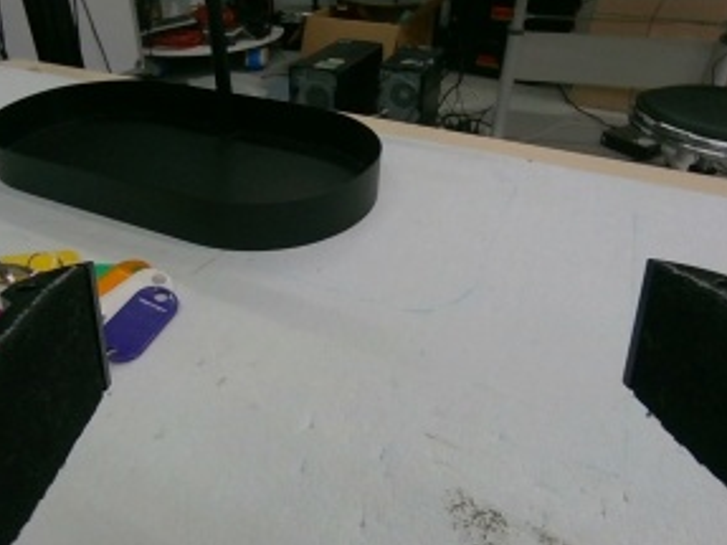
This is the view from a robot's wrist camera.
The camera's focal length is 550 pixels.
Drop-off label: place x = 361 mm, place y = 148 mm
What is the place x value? 361 mm
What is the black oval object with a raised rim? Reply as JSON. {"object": "tray"}
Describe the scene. A white work surface holds a black oval tray and some colourful tags, partly hidden behind the left gripper jaw. The gripper's two dark jaws are open at the sides of the view. Behind the table is a cluttered room with a cardboard box, black equipment and cables.
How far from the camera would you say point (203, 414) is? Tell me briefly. Around 20.8 centimeters.
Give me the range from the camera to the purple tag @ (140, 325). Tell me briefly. Somewhere near 23.8 centimeters.
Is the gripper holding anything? No, there is nothing held between the gripper's jaws.
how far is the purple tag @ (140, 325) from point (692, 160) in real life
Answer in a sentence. It comes to 127.2 centimeters.
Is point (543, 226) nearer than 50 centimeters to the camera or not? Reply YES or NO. YES
